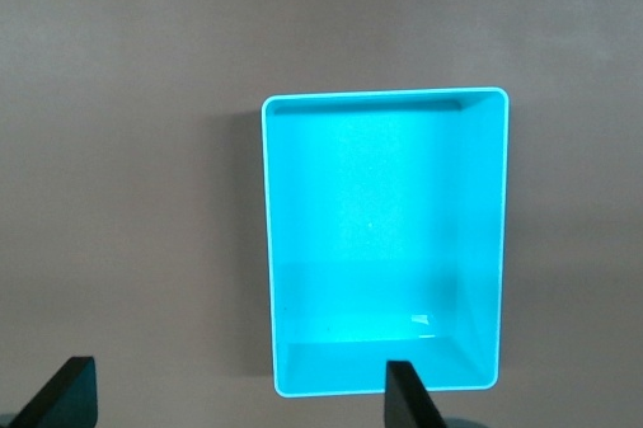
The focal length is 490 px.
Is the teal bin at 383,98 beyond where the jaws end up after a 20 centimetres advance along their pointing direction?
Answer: yes
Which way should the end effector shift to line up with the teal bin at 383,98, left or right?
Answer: Should be right.
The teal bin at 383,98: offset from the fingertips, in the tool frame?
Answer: It's 12.2 centimetres to the right, 11.3 centimetres up and 35.2 centimetres forward in the gripper's frame.
